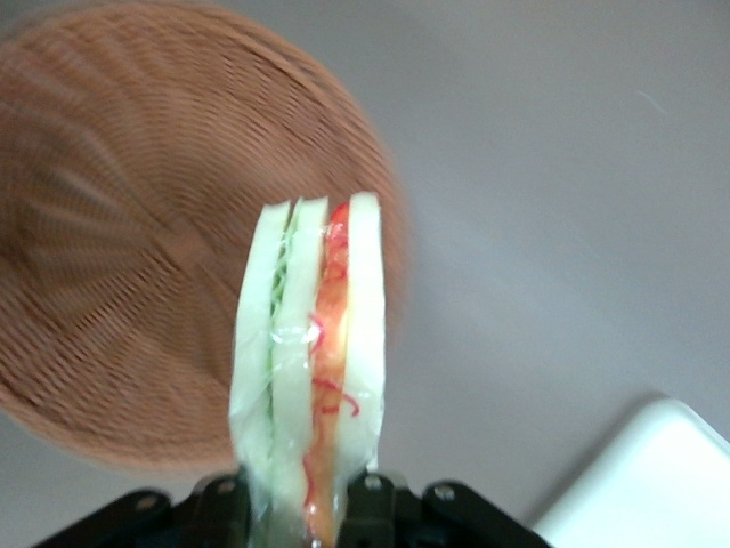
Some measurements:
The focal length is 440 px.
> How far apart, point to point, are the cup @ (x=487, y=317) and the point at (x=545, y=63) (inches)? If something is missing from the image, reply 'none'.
none
